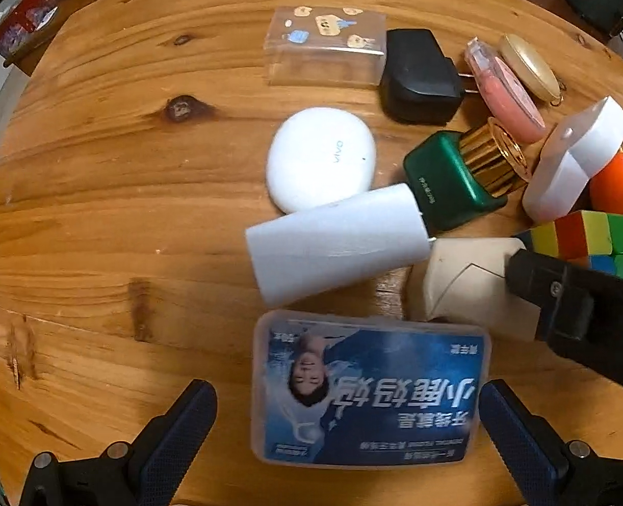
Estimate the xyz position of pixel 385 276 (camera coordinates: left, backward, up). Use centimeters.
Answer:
(-3.4, -14.3, -1.1)

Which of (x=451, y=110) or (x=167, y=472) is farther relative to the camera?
(x=451, y=110)

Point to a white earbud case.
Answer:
[320,158]

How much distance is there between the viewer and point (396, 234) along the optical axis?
101mm

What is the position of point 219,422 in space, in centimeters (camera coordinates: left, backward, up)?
(4.8, -13.6, -8.3)

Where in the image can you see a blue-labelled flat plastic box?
(369, 395)

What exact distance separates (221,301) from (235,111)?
0.338 ft

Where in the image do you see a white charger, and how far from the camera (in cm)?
(337, 250), 10.1 cm

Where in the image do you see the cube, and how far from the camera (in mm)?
(593, 237), 86 mm

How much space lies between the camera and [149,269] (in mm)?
149

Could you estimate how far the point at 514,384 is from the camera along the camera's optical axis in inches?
5.19

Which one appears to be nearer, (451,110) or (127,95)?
(451,110)

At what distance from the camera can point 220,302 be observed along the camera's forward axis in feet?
0.475

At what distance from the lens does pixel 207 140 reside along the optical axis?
158mm

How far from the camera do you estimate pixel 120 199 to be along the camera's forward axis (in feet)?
0.512

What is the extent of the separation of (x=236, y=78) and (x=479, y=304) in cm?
17.8

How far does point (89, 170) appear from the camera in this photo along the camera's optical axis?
0.528ft

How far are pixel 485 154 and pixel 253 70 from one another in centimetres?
13.8

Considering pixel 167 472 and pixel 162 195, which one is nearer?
pixel 167 472

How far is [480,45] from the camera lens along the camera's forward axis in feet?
0.476

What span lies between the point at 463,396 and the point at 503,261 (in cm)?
6.1

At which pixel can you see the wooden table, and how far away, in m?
(113, 217), 0.155 m

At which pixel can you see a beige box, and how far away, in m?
(465,288), 0.117 m
